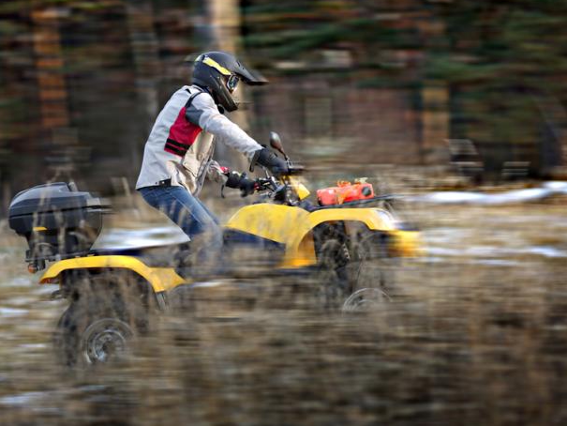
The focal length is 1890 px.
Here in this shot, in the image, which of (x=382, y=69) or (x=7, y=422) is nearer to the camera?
(x=7, y=422)

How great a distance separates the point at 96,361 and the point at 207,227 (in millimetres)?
1101

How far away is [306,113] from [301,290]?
11.0 m

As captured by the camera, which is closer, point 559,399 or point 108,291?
point 559,399

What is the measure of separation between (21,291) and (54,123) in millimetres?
6849

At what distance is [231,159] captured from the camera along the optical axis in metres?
20.6

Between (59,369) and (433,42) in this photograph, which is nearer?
(59,369)

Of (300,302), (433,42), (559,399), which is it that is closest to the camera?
(559,399)

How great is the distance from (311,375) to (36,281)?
6978 millimetres

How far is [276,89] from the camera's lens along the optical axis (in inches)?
894

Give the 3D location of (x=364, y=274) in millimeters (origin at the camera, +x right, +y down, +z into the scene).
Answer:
(504, 384, 11804)

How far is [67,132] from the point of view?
23114mm

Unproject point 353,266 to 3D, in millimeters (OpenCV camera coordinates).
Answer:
(441, 338, 11844)

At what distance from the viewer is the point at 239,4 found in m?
23.1

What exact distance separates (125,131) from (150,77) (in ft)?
3.42

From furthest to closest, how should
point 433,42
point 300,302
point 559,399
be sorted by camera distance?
1. point 433,42
2. point 300,302
3. point 559,399

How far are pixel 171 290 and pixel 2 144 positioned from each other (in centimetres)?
1101

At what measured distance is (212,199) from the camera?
19422 mm

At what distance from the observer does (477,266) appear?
13657mm

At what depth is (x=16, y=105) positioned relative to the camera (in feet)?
74.1

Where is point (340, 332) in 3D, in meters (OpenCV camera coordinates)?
(0.33, 0.70, 10.99)

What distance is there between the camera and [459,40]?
881 inches

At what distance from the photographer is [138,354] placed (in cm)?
1114
